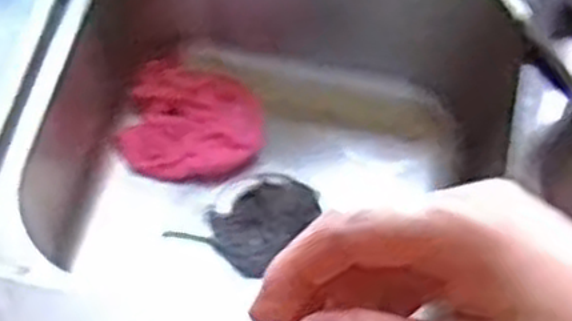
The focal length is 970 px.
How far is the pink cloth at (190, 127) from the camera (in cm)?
93.3
